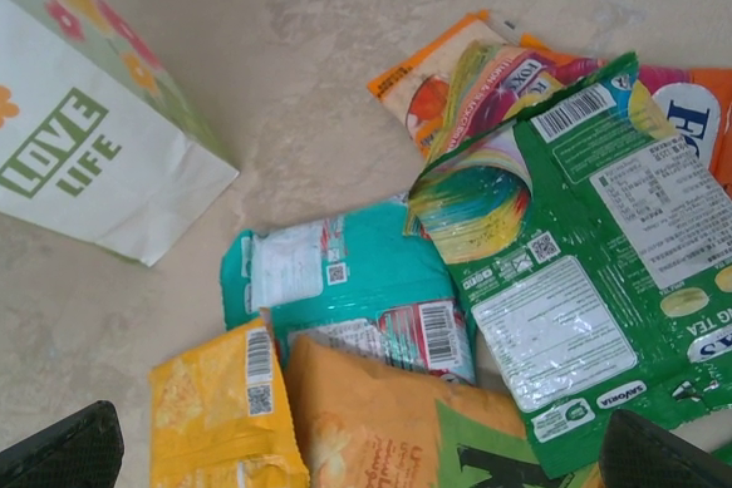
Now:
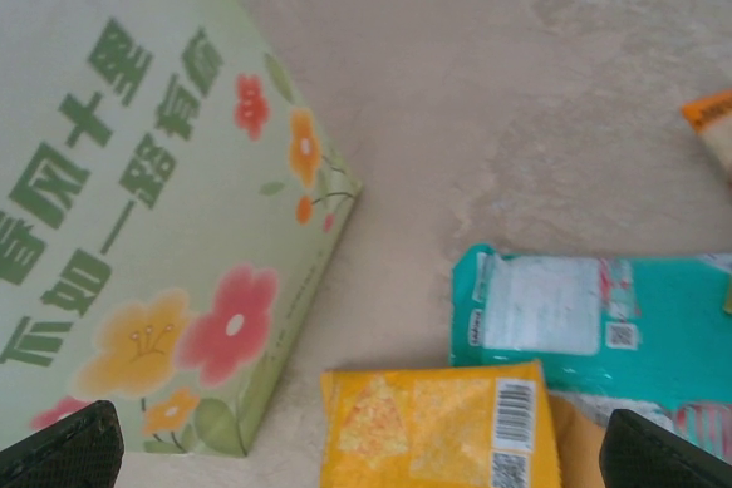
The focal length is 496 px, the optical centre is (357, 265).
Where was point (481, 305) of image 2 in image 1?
[249, 279]
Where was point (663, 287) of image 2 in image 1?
[362, 229]
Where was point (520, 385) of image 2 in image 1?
[260, 331]
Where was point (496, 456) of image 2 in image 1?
[249, 390]
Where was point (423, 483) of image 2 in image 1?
[212, 430]
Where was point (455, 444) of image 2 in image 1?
[225, 392]
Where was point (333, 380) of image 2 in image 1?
[153, 374]
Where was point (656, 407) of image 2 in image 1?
[364, 320]
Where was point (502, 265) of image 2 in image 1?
[257, 243]
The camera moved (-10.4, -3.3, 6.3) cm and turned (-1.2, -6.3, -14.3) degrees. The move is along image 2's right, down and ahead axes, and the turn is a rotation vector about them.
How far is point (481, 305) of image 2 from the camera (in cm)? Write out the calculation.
Same point in image 1: (249, 279)
Lens distortion: small
With the camera's turn undone = (249, 279) rotated by (1.2, 6.3, 14.3) degrees = (306, 249)
Disparity in x = 306 - 481 = -175 px
Pixels from centre = 306 - 357 = -51 px
Depth = (focal length · move right - pixels from centre · move ahead) / disparity = (496 · (-10.4) - (-51) · 6.3) / (-175) = (-5158.4 - (-321.3)) / (-175) = -4837.1 / (-175) = 27.6 cm
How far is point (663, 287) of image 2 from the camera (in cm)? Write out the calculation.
Same point in image 1: (362, 229)
Lens distortion: small
With the camera's turn undone = (362, 229) rotated by (1.2, 6.3, 14.3) degrees = (426, 227)
Disparity in x = 426 - 663 = -237 px
Pixels from centre = 426 - 357 = 69 px
Depth = (focal length · move right - pixels from centre · move ahead) / disparity = (496 · (-10.4) - 69 · 6.3) / (-237) = (-5158.4 - 434.7) / (-237) = -5593.1 / (-237) = 23.6 cm
